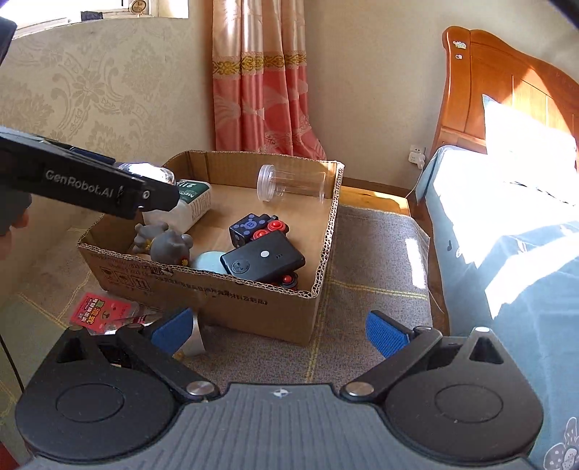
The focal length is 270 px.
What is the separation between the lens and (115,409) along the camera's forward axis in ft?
0.14

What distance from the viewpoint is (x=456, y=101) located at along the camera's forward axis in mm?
869

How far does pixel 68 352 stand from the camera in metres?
0.06

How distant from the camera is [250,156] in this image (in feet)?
1.27

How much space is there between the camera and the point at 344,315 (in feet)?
0.86

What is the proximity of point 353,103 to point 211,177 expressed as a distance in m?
1.08

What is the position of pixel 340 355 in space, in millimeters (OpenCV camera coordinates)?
(55, 98, 230)

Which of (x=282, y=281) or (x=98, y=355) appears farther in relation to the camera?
(x=282, y=281)

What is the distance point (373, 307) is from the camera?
270 millimetres

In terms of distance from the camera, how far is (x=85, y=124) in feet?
1.19

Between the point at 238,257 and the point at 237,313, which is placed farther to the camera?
the point at 238,257

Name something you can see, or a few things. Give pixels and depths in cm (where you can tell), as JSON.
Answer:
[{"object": "red card", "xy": [101, 313], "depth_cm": 24.5}, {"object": "grey toy", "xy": [170, 246], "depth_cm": 24.5}, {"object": "clear jar", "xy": [290, 183]}, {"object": "grey cloth", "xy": [376, 268], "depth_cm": 31.3}, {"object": "open cardboard box", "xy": [232, 289], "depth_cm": 19.9}, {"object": "white medical bottle", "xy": [192, 203], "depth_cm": 31.4}]

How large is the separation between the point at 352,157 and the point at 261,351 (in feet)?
4.40

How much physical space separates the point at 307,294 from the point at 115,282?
20.5 cm

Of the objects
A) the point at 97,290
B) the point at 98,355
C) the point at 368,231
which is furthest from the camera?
the point at 368,231

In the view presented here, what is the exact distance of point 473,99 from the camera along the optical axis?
32.72 inches

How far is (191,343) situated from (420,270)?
0.28 metres

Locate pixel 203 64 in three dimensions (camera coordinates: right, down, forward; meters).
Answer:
(-0.242, -0.584, 0.682)
